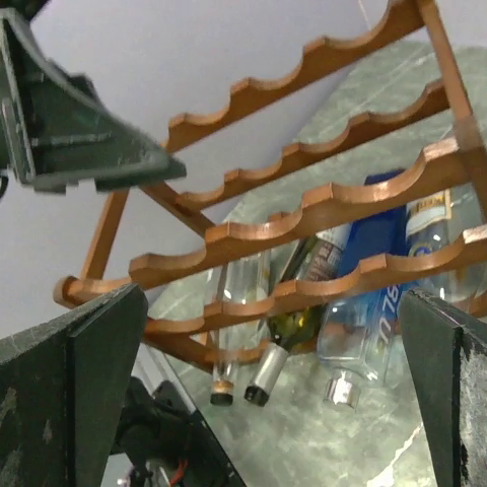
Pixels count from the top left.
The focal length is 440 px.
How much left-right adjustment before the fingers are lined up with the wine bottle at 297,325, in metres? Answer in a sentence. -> Seen from the wrist camera, the wine bottle at 297,325 is offset from the fingertips by 0.016 metres to the right.
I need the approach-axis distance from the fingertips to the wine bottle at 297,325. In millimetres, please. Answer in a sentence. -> In the pointing direction, the distance still to close between the jaws and the wine bottle at 297,325 is 185 millimetres.
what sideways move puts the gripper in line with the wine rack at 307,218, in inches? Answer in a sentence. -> To be in line with the wine rack at 307,218, the fingertips should slide 0.8 inches to the right.
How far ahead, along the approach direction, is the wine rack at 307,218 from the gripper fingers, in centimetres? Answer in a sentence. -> In the gripper's forward direction, the gap from the tips to the wine rack at 307,218 measures 15.3 centimetres.
